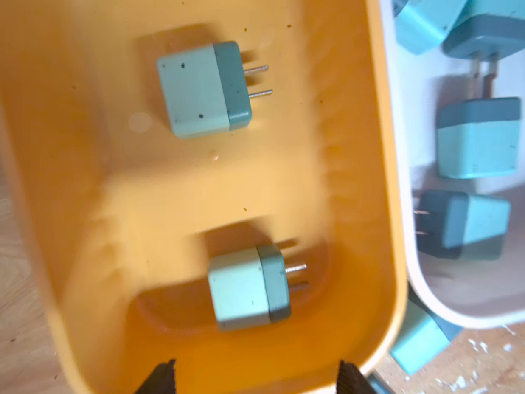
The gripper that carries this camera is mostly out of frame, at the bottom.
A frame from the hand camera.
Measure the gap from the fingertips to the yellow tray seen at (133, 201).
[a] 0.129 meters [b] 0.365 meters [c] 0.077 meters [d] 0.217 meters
a
